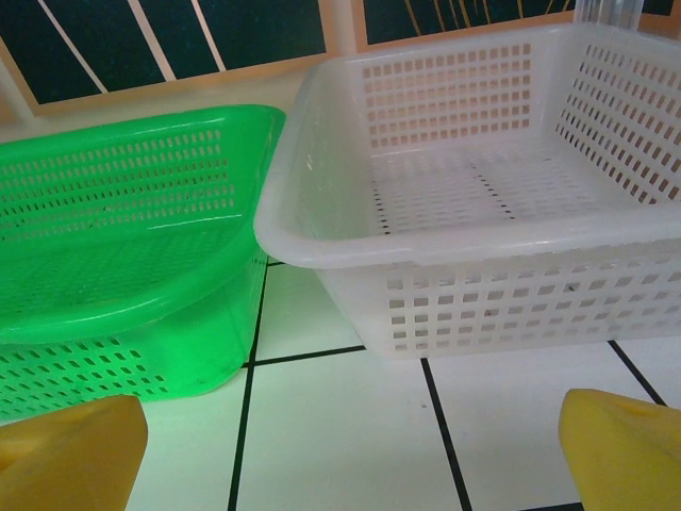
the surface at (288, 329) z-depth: 0.268 meters.
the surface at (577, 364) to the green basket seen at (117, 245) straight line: 0.372 meters.
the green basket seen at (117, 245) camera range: 0.382 meters.
